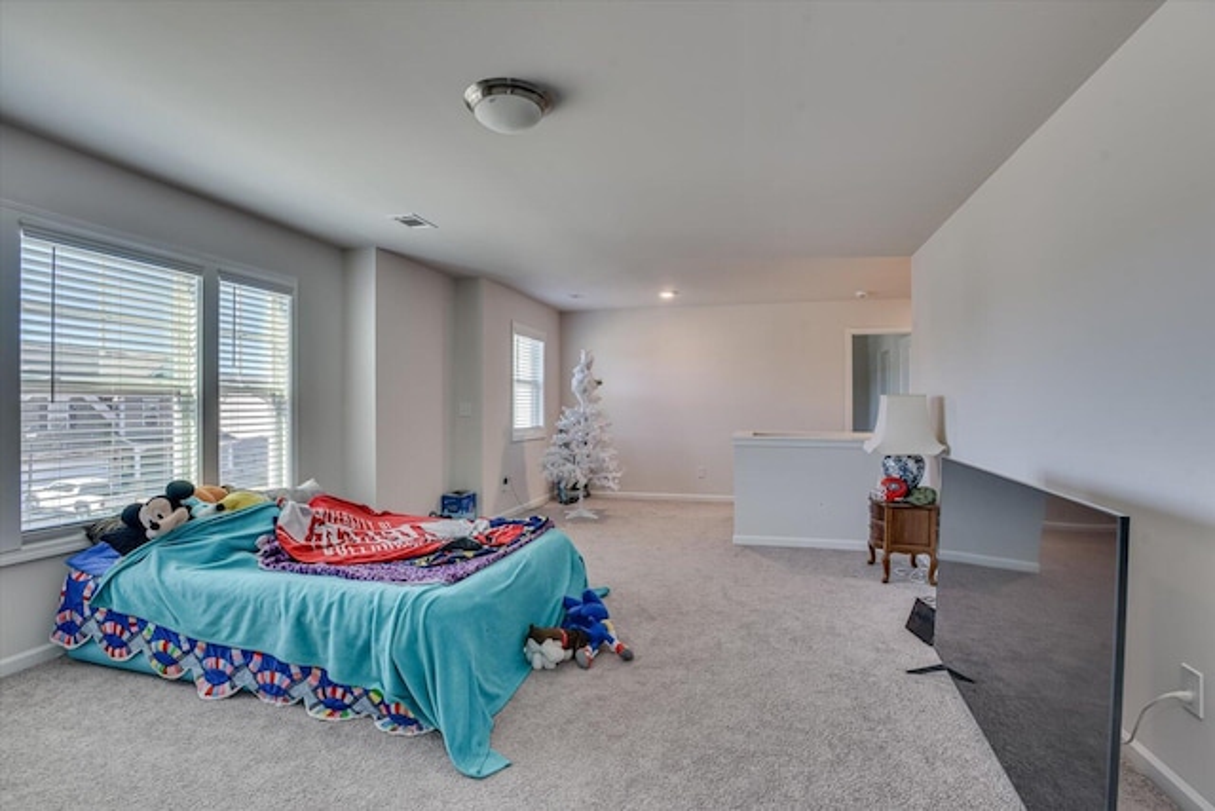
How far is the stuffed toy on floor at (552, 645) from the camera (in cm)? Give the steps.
Opposite edges: (524, 648), (588, 648)
Actual size ≈ 29.1 cm
Size in the image = 588 − 524 = 64 px
Focal length ≈ 570 px
Depth = focal length × actual size ÷ size in the image = 570 × 29.1 ÷ 64 = 259.2 cm
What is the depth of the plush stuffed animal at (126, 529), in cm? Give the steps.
Opposite edges: (100, 541), (144, 504)
Actual size ≈ 26.9 cm
Size in the image = √((144 − 100)² + (541 − 504)²) = 57 px
Depth = focal length × actual size ÷ size in the image = 570 × 26.9 ÷ 57 = 269.0 cm
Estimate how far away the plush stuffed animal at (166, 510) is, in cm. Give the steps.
Opposite edges: (138, 521), (194, 489)
Actual size ≈ 30.9 cm
Size in the image = √((194 − 138)² + (521 − 489)²) = 64 px
Depth = focal length × actual size ÷ size in the image = 570 × 30.9 ÷ 64 = 275.2 cm
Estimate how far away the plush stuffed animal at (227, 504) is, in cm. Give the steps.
Opposite edges: (190, 510), (266, 496)
Actual size ≈ 40.2 cm
Size in the image = √((266 − 190)² + (510 − 496)²) = 77 px
Depth = focal length × actual size ÷ size in the image = 570 × 40.2 ÷ 77 = 297.6 cm
